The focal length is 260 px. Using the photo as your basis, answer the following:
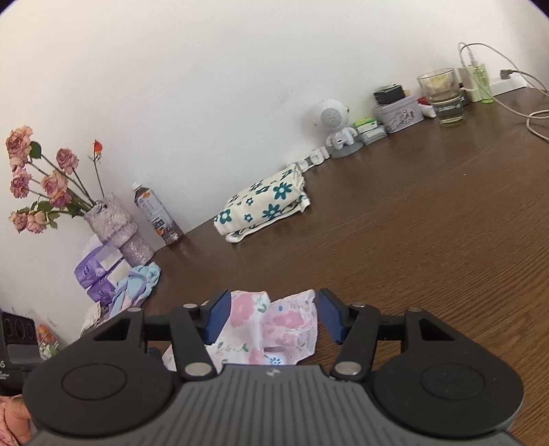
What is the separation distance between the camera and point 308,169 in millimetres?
540

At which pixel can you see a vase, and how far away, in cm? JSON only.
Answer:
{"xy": [117, 226], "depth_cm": 62.5}

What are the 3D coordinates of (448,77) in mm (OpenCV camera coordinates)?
(314, -281, 317)

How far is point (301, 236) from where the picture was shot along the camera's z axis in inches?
13.10

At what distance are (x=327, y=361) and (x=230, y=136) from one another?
55.4cm

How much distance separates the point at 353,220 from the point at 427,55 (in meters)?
0.524

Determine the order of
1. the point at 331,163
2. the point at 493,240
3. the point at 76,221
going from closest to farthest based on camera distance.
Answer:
the point at 493,240, the point at 331,163, the point at 76,221

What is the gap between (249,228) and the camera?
0.442 metres

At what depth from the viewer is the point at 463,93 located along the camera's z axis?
33.4cm

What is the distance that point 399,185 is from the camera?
29.5 cm

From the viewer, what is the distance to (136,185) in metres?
0.610

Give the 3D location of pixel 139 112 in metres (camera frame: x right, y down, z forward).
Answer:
(-0.358, -0.320, 0.556)

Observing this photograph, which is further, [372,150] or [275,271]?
[372,150]

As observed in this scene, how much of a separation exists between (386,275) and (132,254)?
68.2cm

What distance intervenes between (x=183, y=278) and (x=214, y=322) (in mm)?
380

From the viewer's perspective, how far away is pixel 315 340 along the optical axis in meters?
0.188

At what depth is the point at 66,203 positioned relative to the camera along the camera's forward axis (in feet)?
1.718

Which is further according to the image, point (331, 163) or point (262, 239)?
point (331, 163)
